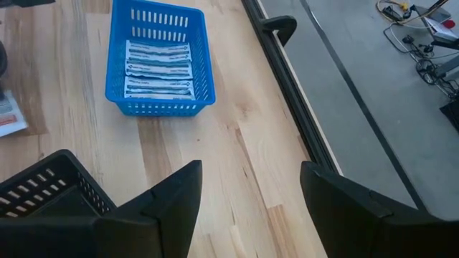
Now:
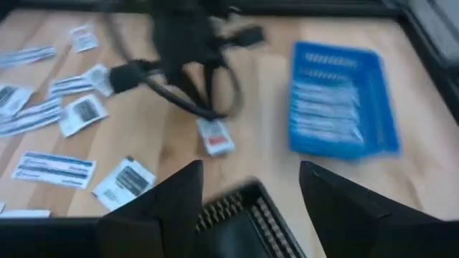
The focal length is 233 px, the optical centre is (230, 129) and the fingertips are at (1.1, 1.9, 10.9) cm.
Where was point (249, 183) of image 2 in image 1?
[55, 157]
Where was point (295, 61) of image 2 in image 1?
[113, 19]
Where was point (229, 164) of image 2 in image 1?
[52, 142]
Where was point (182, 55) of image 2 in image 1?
out of view
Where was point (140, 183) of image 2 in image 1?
out of view
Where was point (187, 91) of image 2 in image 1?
out of view
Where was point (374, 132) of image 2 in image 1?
[202, 88]
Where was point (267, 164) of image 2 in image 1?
[102, 133]
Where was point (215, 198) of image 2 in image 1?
[12, 182]
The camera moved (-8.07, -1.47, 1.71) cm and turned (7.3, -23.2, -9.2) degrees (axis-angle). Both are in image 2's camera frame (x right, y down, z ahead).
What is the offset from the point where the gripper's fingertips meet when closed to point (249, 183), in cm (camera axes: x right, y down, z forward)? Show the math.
In image 1: (55, 157)
Lens distortion: small
Without the rotation = (55, 157) rotated by (-7.3, 23.2, 9.2) degrees = (168, 163)
Shift in x = 168 - 249 = -81 px
Pixels from centre = 168 - 230 = -62 px
Depth = (focal length * move right - pixels from centre * move ahead) / shift = (233 * (-8.07) - (-62) * 1.71) / (-81) = (-1880.31 - (-106.02)) / (-81) = -1774.29 / (-81) = 21.9 cm
Right of the camera = (x - centre x) * depth / focal length = (249 - 230) * 21.9 / 233 = 1.8 cm
Down from the camera = (y - centre y) * depth / focal length = (183 - 129) * 21.9 / 233 = 5.1 cm
From the fingertips = (right, down, depth) - fingertips = (1.8, 5.1, 21.9) - (1.1, 1.9, 10.9) = (0.7, 3.2, 11.0) cm
Between the fingers? no
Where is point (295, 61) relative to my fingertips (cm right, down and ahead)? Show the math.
In image 1: (113, 19)
Lens distortion: small
Without the rotation = (113, 19) rotated by (-7.3, 23.2, 9.2) degrees = (232, 54)
Shift in x = 232 - 295 = -63 px
Pixels from centre = 232 - 230 = 2 px
Depth = (focal length * move right - pixels from centre * move ahead) / shift = (233 * (-8.07) - 2 * 1.71) / (-63) = (-1880.31 - 3.42) / (-63) = -1883.73 / (-63) = 29.9 cm
Right of the camera = (x - centre x) * depth / focal length = (295 - 230) * 29.9 / 233 = 8.3 cm
Down from the camera = (y - centre y) * depth / focal length = (61 - 129) * 29.9 / 233 = -8.7 cm
From the fingertips = (right, down, depth) - fingertips = (8.3, -8.7, 29.9) - (1.1, 1.9, 10.9) = (7.2, -10.6, 19.0) cm
Between the fingers? no
